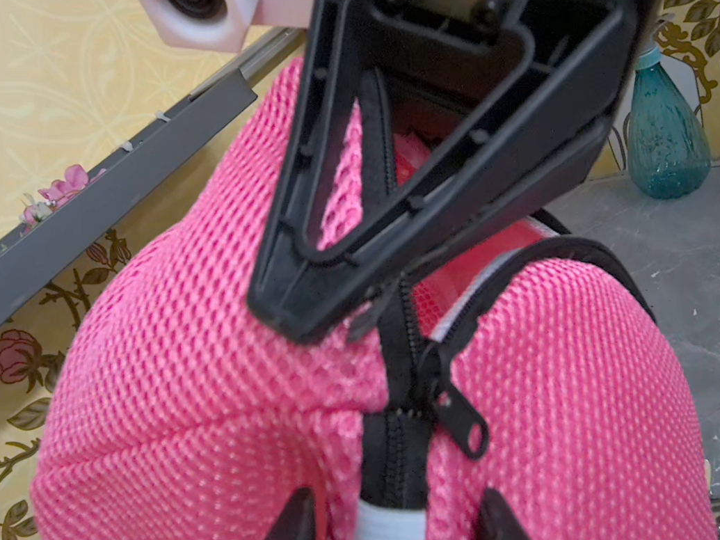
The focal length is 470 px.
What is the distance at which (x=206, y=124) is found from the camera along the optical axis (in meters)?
0.475

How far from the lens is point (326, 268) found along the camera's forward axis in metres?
0.083

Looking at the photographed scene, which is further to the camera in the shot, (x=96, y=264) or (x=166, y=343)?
(x=96, y=264)

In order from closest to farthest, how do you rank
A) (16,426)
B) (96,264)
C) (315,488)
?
(315,488)
(16,426)
(96,264)

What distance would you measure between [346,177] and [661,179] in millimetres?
640

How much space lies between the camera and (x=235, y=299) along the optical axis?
9.5 cm

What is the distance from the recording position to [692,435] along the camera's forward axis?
12.8cm

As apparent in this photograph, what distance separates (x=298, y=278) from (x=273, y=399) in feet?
0.070

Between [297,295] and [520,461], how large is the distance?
54 mm

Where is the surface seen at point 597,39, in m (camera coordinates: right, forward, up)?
(0.040, 0.075, 0.036)

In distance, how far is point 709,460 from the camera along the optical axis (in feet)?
1.240

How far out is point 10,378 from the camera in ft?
1.617

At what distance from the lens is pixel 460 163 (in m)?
0.083

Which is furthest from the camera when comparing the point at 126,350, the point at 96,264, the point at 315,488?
the point at 96,264

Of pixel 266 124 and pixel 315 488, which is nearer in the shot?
pixel 315 488

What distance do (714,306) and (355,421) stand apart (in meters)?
0.526

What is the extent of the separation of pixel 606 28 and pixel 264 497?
10.0 centimetres

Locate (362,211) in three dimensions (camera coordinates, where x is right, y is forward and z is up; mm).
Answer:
(1, 91, 11)

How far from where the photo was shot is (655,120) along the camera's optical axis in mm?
556

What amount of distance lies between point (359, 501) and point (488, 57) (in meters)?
0.082

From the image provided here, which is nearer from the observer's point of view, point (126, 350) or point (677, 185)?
point (126, 350)

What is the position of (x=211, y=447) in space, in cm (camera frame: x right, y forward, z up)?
(-2.8, 9.3, -3.2)

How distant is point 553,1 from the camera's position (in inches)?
3.13
